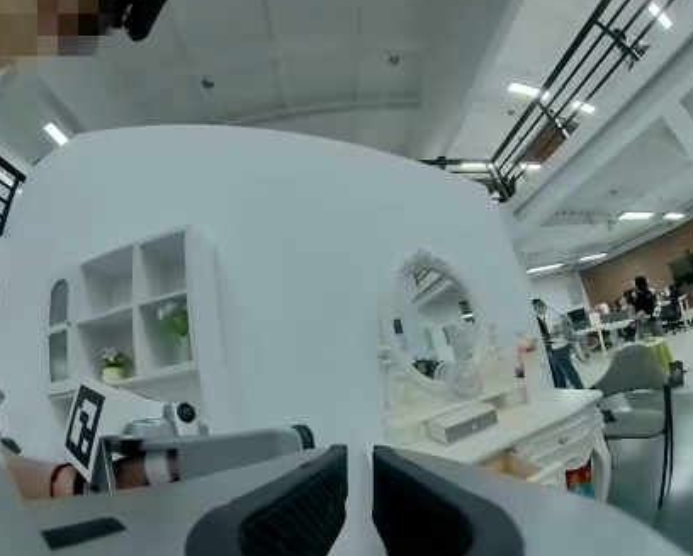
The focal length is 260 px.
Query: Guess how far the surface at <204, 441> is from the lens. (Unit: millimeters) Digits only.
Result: 116
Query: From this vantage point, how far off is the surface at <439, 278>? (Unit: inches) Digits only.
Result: 51.7
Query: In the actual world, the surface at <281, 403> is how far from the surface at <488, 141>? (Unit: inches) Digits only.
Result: 245.9
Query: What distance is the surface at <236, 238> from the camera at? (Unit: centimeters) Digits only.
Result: 130.5
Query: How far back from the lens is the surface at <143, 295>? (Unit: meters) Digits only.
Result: 0.977
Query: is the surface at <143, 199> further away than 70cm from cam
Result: yes
